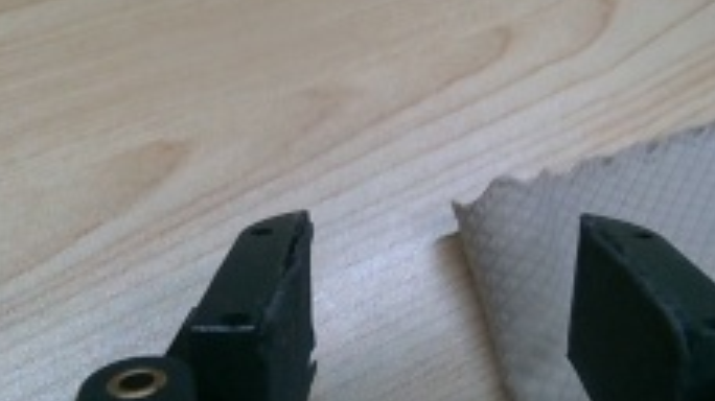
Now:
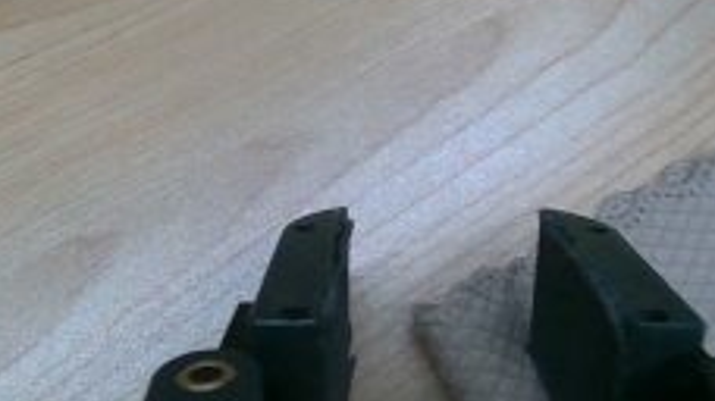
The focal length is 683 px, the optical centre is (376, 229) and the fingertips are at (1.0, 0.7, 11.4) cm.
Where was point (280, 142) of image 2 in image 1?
[329, 94]
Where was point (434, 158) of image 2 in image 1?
[452, 118]
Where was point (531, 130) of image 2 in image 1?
[530, 107]
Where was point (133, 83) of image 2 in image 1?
[212, 37]
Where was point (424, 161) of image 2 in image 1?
[444, 119]
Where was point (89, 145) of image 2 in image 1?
[172, 76]
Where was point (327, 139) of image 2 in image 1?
[367, 96]
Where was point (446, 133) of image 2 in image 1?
[463, 101]
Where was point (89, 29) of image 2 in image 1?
out of view
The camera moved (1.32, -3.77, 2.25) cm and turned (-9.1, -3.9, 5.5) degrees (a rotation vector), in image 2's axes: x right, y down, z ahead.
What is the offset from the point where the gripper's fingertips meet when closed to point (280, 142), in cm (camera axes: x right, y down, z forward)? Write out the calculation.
Same point in image 1: (329, 94)
Lens distortion: small
Without the rotation = (329, 94) rotated by (9.1, 3.9, -5.5) degrees = (356, -19)
Shift in y = -19 - 142 = -161 px
Pixels from centre = -19 - 229 = -248 px
Depth = (focal length × move down - pixels from centre × move ahead) / shift = (683 × (-3.77) - (-248) × 2.25) / (-161) = (-2574.91 - (-558)) / (-161) = -2016.91 / (-161) = 12.5 cm
Right of the camera = (x - centre x) × depth / focal length = (280 - 376) × 12.5 / 683 = -1.8 cm
Down from the camera = (y - centre y) × depth / focal length = (142 - 229) × 12.5 / 683 = -1.6 cm
From the fingertips = (right, down, depth) - fingertips = (-1.8, -1.6, 12.5) - (1.0, 0.7, 11.4) = (-2.8, -2.3, 1.1) cm
Is that point where the fingertips would close? no
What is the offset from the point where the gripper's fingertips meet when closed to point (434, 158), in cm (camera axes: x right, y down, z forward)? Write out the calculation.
Same point in image 1: (452, 118)
Lens distortion: small
Without the rotation = (452, 118) rotated by (9.1, 3.9, -5.5) degrees = (487, -8)
Shift in y = -8 - 158 = -166 px
Pixels from centre = -8 - 229 = -237 px
Depth = (focal length × move down - pixels from centre × move ahead) / shift = (683 × (-3.77) - (-237) × 2.25) / (-166) = (-2574.91 - (-533.25)) / (-166) = -2041.66 / (-166) = 12.3 cm
Right of the camera = (x - centre x) × depth / focal length = (434 - 376) × 12.3 / 683 = 1.0 cm
Down from the camera = (y - centre y) × depth / focal length = (158 - 229) × 12.3 / 683 = -1.3 cm
From the fingertips = (right, down, depth) - fingertips = (1.0, -1.3, 12.3) - (1.0, 0.7, 11.4) = (0.0, -2.0, 0.9) cm
Is that point where the fingertips would close? no
